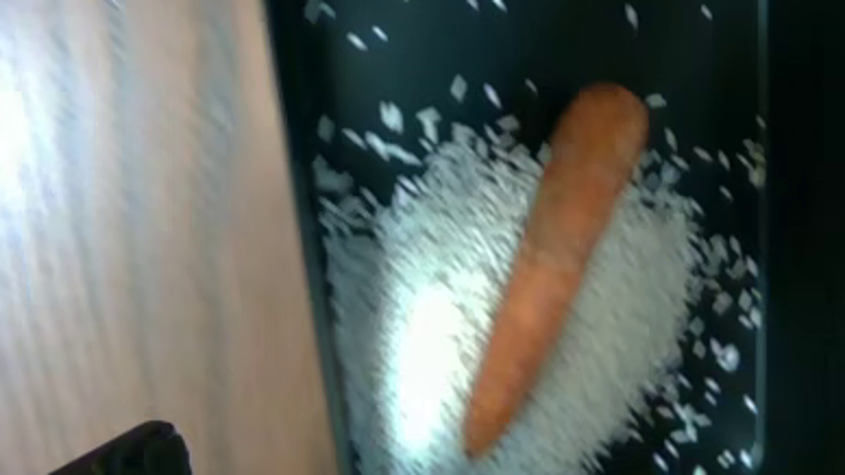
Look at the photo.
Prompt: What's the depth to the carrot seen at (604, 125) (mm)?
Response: 214 millimetres

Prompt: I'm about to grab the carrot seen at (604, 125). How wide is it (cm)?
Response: 2.2 centimetres

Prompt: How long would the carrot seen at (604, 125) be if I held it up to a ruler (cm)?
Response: 12.9 centimetres

